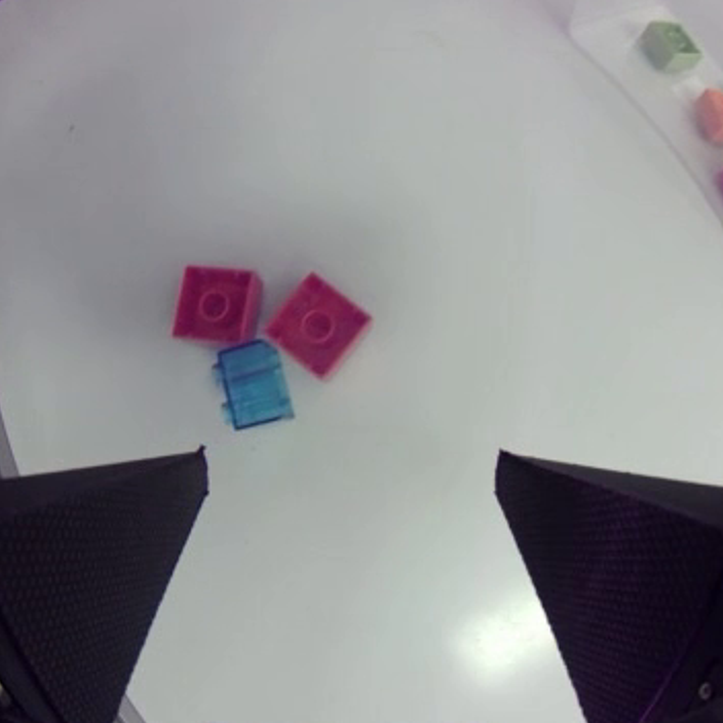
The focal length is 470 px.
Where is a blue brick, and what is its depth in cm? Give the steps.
Location: (255, 385)
Endpoints: (244, 344), (261, 424)
Apparent size = sqrt((261 - 244)^2 + (424 - 344)^2) = 82 px
Real size ≈ 3.2 cm
Depth = focal length * real size / apparent size = 470 * 3.2 / 82 = 18.3 cm
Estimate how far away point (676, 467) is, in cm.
19.2
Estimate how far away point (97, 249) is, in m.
0.216
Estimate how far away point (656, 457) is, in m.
0.193
